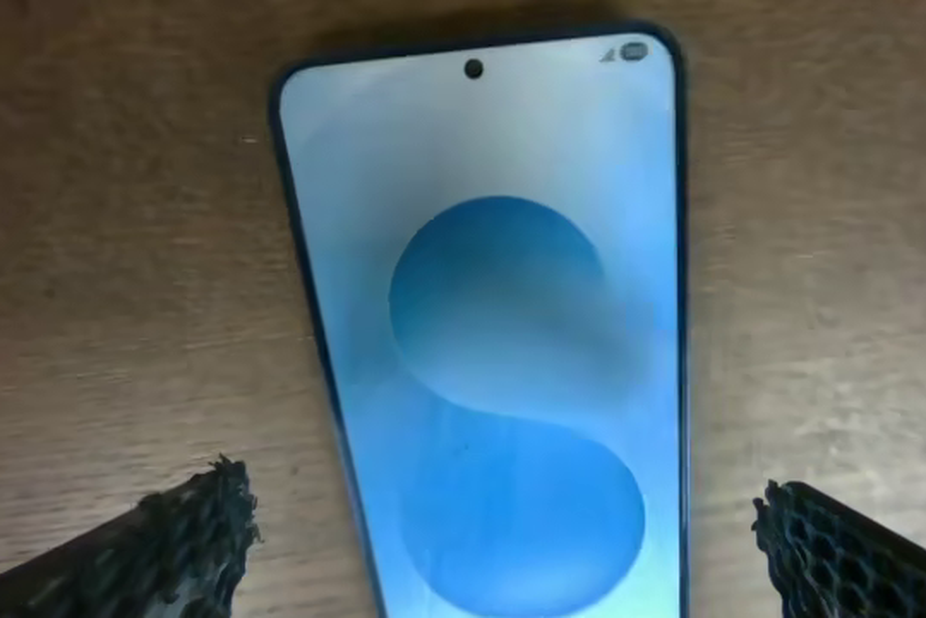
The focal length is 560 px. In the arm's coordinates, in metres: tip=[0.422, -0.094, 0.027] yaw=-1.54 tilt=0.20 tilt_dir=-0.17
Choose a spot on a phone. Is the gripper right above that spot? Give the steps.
Phone: pixel (489, 309)
Where the gripper would land: (507, 426)
Error right in the picture ~ -0.004 m
Error up in the picture ~ 0.028 m
Picture right, in the arm's axes = (cos(yaw), sin(yaw)) = (cos(-1.54), sin(-1.54)) = (0.031, -1.000)
Picture up, in the arm's axes = (-sin(yaw), cos(yaw)) = (1.000, 0.031)
Move = error right * picture right + error up * picture up = -0.004 * (0.031, -1.000) + 0.028 * (1.000, 0.031) = (0.028, 0.005) m
New position = tip + move = (0.422, -0.094) + (0.028, 0.005) = (0.450, -0.089) m
Distance to move = sqrt(0.028**2 + 0.005**2) = 0.028 m
Lined up (within 0.02 m)? 0.028 >= 0.02, so no
